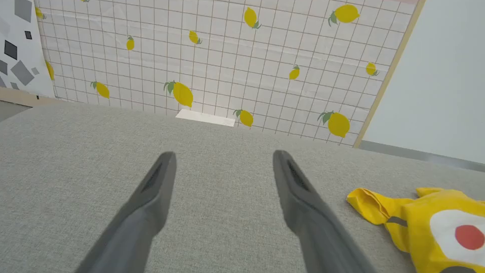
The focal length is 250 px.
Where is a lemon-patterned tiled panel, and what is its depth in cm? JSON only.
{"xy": [216, 44], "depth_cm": 82.9}
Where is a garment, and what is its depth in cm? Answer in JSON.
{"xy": [456, 236], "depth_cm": 19.2}
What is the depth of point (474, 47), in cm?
81.3
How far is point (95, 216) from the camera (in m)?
0.223
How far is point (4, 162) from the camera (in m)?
0.278
